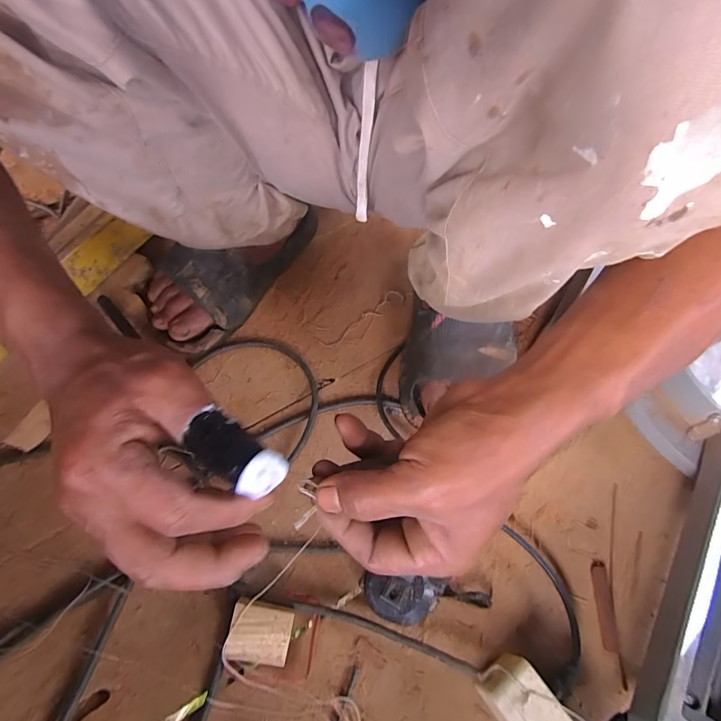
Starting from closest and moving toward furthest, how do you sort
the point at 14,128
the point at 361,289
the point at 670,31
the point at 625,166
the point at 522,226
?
1. the point at 670,31
2. the point at 625,166
3. the point at 522,226
4. the point at 14,128
5. the point at 361,289

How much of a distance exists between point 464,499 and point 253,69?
0.893 feet

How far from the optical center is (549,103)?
124 mm

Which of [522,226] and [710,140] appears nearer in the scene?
[710,140]

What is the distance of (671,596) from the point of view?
336 mm

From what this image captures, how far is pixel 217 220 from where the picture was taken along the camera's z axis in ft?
1.191

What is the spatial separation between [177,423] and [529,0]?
197 mm

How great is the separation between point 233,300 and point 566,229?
1.311 feet

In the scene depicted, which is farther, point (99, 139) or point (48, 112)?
point (99, 139)

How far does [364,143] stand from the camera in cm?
33.2

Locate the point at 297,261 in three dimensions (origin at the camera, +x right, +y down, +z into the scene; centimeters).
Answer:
(-8.3, -13.1, 55.2)

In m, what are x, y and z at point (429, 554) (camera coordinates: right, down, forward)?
(0.035, 0.098, 0.210)

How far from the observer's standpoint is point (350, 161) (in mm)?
356

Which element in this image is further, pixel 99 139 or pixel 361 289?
pixel 361 289

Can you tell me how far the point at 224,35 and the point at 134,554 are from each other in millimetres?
268

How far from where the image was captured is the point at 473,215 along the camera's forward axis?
0.601 ft

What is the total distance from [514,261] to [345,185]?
0.244 meters

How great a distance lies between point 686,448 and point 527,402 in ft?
1.100

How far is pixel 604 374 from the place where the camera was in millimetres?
207

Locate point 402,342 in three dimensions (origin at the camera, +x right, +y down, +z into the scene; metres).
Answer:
(0.050, -0.021, 0.504)

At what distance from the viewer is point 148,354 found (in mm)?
209

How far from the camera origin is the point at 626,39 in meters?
0.100

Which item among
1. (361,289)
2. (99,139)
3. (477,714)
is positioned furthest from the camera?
(361,289)
